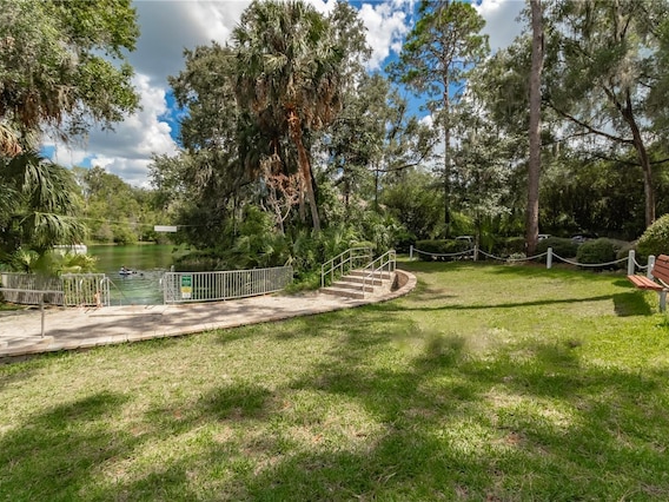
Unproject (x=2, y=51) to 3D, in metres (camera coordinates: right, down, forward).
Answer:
(-5.72, -3.45, 6.25)

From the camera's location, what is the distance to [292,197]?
13.7m

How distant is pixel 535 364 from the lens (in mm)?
4032

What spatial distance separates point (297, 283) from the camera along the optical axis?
10617 mm

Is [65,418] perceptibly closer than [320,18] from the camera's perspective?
Yes

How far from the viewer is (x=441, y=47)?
17.9 meters

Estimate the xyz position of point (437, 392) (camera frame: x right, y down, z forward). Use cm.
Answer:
(106, 146, 351)

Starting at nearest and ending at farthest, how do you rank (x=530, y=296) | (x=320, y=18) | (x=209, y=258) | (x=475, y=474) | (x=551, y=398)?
(x=475, y=474), (x=551, y=398), (x=530, y=296), (x=320, y=18), (x=209, y=258)

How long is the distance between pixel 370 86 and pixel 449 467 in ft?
57.2

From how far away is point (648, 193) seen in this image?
1479 centimetres

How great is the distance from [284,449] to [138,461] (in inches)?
43.2

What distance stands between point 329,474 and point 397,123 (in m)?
18.6

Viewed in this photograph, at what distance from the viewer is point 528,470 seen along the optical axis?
89.7 inches

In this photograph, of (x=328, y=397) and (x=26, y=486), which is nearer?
(x=26, y=486)

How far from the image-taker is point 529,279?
9.94m

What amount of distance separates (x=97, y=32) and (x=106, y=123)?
2328 millimetres

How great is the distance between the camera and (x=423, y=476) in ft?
7.58

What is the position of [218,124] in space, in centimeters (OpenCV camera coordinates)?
(-618, -678, 1883)

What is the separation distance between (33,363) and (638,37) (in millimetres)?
20341

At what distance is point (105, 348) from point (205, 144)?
16.4m

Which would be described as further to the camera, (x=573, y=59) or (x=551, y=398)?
(x=573, y=59)

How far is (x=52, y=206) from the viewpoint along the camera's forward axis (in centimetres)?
774

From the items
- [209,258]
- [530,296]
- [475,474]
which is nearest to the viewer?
[475,474]
